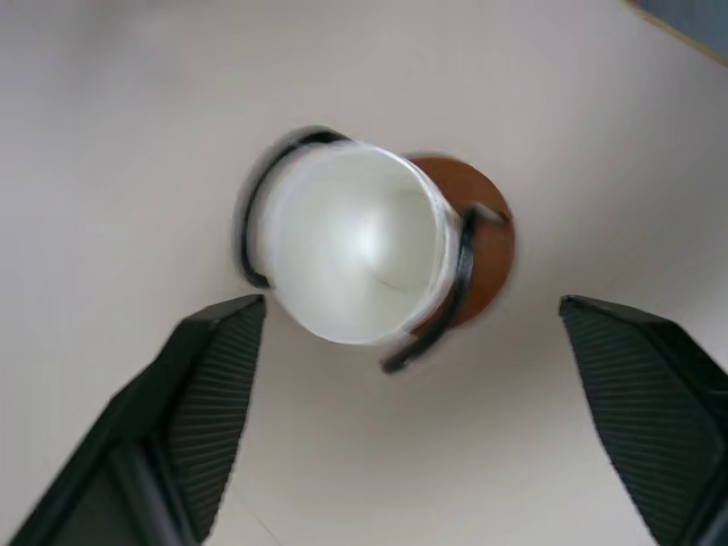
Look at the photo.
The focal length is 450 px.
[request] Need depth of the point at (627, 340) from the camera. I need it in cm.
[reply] 7.8 cm
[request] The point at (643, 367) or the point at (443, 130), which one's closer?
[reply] The point at (643, 367)
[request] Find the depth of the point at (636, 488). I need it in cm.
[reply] 7.6 cm
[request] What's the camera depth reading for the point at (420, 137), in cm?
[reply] 25.8 cm
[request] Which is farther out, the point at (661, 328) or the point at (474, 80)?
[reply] The point at (474, 80)
